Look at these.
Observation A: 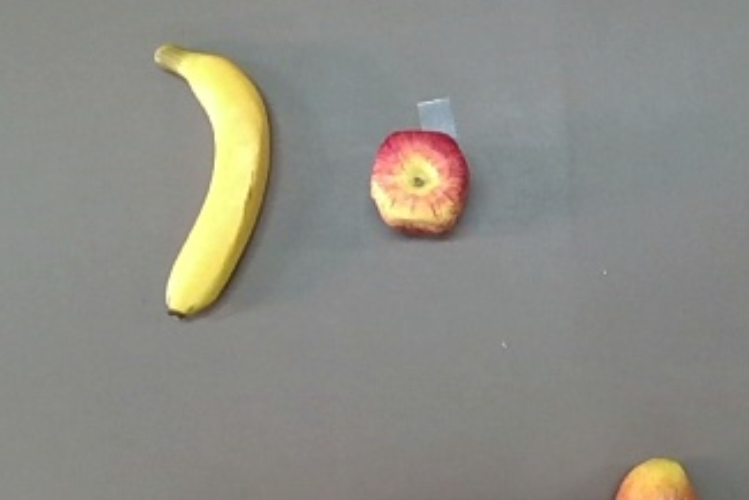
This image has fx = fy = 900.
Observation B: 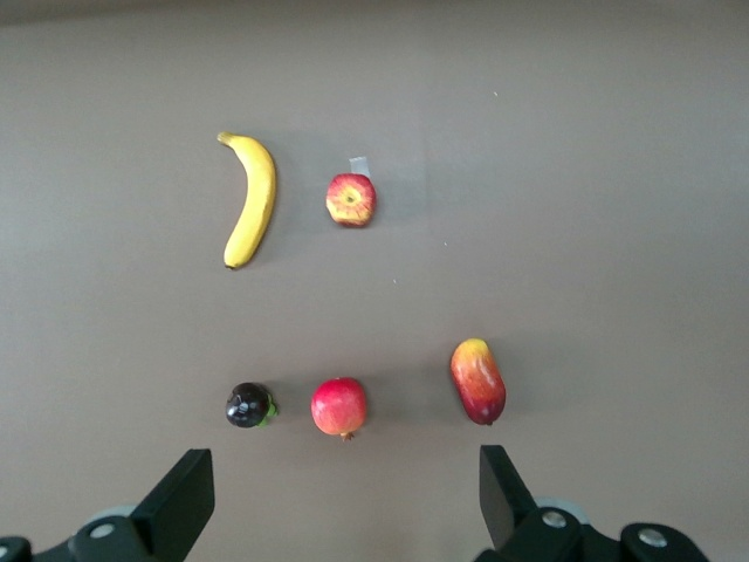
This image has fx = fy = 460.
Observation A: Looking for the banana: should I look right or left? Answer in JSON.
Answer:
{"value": "left"}
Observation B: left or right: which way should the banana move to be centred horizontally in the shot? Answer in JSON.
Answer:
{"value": "right"}
